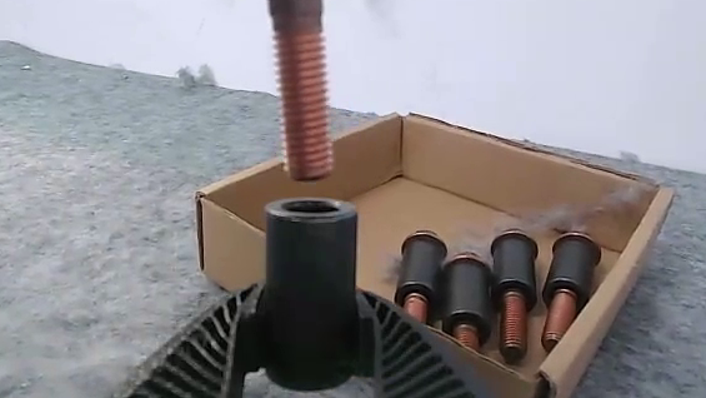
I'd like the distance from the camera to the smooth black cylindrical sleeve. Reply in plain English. The camera sees the smooth black cylindrical sleeve at a depth of 10.8 cm.
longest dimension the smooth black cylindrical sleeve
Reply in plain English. A ruler laid along the smooth black cylindrical sleeve would read about 3.8 cm.
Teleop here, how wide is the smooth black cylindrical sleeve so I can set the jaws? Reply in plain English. The estimated width of the smooth black cylindrical sleeve is 1.9 cm.
